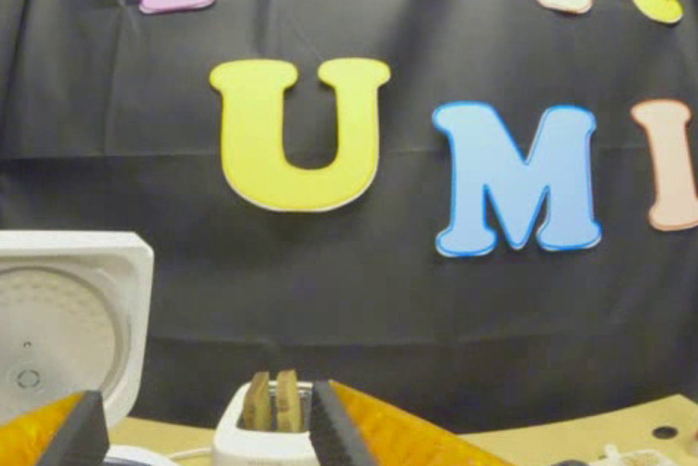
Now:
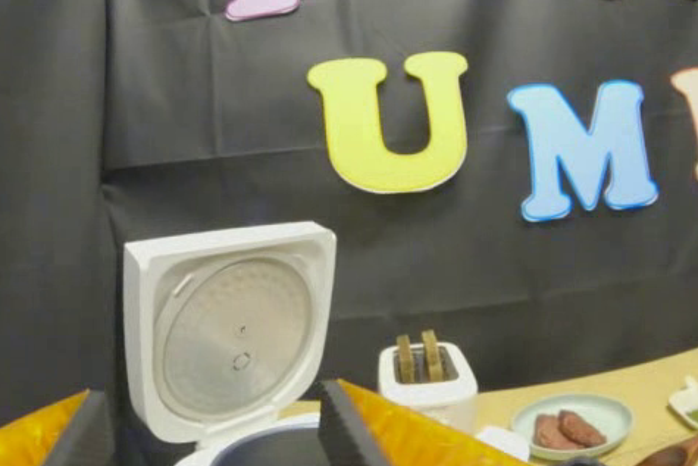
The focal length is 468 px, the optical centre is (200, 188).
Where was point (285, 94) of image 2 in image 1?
[187, 94]
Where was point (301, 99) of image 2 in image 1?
[203, 100]
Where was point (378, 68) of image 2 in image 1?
[288, 72]
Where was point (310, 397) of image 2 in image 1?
[181, 421]
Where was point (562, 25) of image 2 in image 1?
[510, 41]
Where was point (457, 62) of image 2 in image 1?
[379, 71]
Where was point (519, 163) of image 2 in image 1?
[439, 190]
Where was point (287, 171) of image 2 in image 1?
[178, 176]
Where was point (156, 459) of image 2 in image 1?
hidden
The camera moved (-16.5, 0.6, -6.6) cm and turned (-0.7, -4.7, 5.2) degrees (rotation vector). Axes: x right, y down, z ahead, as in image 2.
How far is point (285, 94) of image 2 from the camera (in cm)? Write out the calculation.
Match in image 1: (187, 94)
Lens distortion: too large to triangulate
Estimated depth ≈ 102.6 cm
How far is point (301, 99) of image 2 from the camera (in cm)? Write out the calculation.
Match in image 1: (203, 100)
Lens distortion: too large to triangulate
Estimated depth ≈ 101.0 cm
